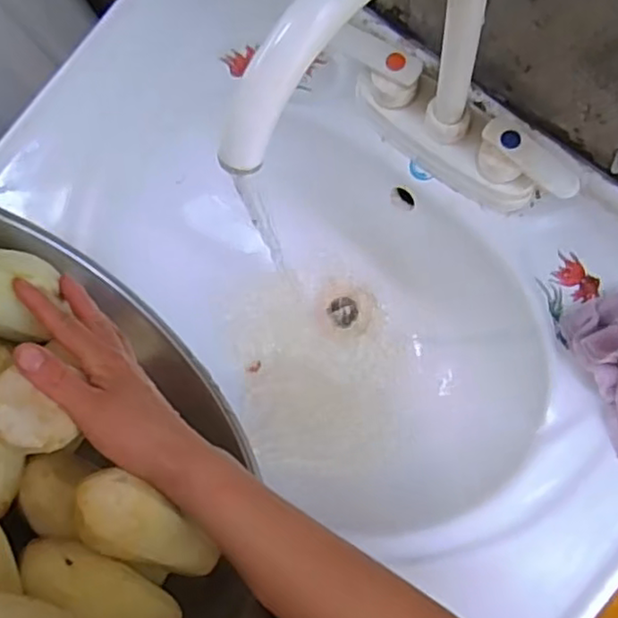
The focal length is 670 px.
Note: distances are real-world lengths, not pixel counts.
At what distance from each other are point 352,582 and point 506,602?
193 mm

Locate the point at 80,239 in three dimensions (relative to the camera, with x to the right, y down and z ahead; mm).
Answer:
(-200, -61, 595)

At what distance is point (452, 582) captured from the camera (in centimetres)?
50.0

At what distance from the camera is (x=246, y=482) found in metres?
0.392

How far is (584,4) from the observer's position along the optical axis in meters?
0.396

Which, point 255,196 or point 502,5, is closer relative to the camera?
point 502,5

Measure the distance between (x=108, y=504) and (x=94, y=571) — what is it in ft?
0.150

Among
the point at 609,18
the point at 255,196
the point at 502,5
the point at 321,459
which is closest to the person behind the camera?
the point at 609,18

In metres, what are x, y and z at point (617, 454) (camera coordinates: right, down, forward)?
(0.234, 0.111, 0.494)

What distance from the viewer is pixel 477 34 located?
0.398m

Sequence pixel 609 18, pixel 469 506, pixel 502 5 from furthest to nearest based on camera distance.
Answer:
pixel 469 506
pixel 502 5
pixel 609 18

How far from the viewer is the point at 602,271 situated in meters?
0.523

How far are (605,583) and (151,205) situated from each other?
1.630 ft

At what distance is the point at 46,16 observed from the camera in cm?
97.4

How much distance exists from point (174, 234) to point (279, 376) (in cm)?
16.9

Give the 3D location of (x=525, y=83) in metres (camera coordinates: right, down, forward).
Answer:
(0.164, -0.170, 0.503)

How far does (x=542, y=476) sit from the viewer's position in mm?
503

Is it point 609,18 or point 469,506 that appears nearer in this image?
point 609,18

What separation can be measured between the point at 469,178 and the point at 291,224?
209 millimetres

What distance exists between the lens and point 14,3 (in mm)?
937

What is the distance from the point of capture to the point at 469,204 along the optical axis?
53.6 cm

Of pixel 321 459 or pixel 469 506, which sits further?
pixel 321 459

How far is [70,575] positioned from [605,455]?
38.3cm
